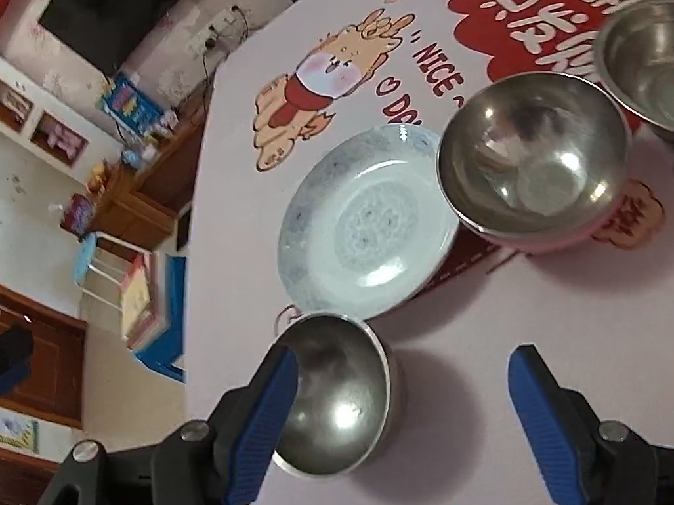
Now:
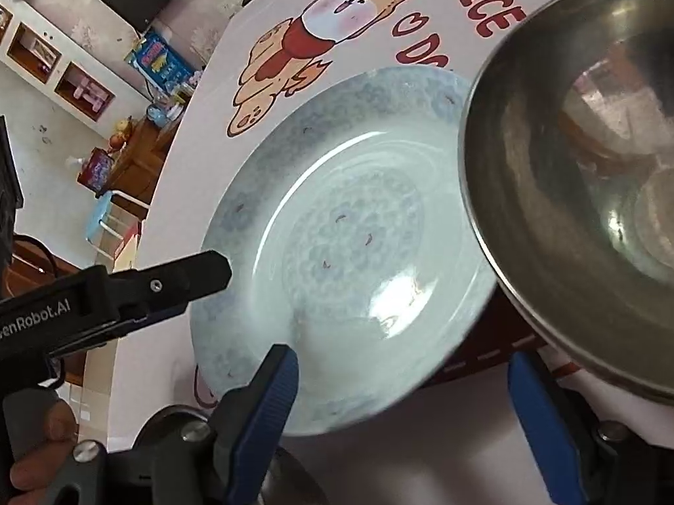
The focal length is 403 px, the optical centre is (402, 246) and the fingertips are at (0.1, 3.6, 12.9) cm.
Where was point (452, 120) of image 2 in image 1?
[426, 153]
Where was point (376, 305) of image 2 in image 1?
[399, 254]
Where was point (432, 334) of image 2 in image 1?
[431, 258]
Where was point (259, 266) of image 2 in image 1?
[319, 249]
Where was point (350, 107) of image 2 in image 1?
[363, 149]
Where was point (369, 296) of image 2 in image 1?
[394, 251]
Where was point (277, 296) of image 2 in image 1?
[335, 263]
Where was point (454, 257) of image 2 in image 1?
[438, 221]
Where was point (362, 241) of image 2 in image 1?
[385, 223]
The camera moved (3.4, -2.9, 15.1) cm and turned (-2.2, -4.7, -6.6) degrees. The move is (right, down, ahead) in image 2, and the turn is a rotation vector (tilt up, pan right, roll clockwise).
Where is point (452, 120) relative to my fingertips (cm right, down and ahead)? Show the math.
Same point in image 1: (426, 153)
Lens distortion: too large to triangulate
Depth ≈ 17.4 cm
Right of the camera ≈ 2.2 cm
Down from the camera ≈ -5.7 cm
Offset = (right, down, depth) - fingertips = (2.2, -5.7, 17.4) - (0.1, 3.6, 12.9) = (2.1, -9.3, 4.5) cm
Between the fingers? no
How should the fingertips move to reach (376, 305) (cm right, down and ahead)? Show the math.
Same point in image 1: (399, 254)
Lens distortion: small
Corrected for the turn = (399, 254) rotated by (2.2, 4.7, 6.6) degrees = (432, 240)
Disparity in y = 240 - 305 = -65 px
Pixels from centre = 240 - 246 = -6 px
Depth = (focal length × move down - pixels from centre × move ahead) / disparity = (403 × (-2.9) - (-6) × 15.1) / (-65) = (-1168.7 - (-90.6)) / (-65) = -1078.1 / (-65) = 16.6 cm
Right of the camera = (x - centre x) × depth / focal length = (376 - 402) × 16.6 / 403 = -1.1 cm
Down from the camera = (y - centre y) × depth / focal length = (305 - 246) × 16.6 / 403 = 2.4 cm
Offset = (right, down, depth) - fingertips = (-1.1, 2.4, 16.6) - (0.1, 3.6, 12.9) = (-1.2, -1.2, 3.7) cm
Between the fingers? no
